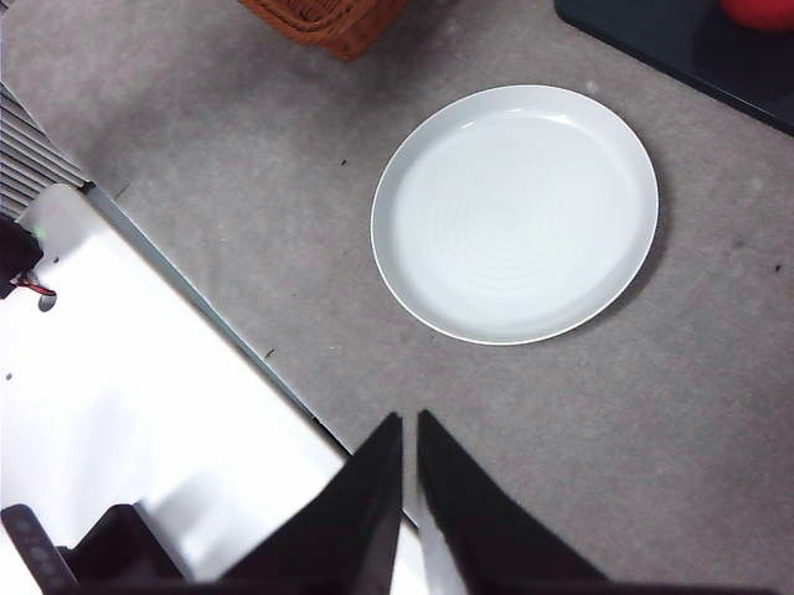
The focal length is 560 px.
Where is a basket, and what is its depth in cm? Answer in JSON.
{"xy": [340, 25], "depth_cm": 39.6}
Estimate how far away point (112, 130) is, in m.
0.523
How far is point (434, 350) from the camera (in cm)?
37.0
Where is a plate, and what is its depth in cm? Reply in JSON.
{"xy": [516, 203], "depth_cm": 38.0}
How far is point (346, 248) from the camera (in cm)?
41.3
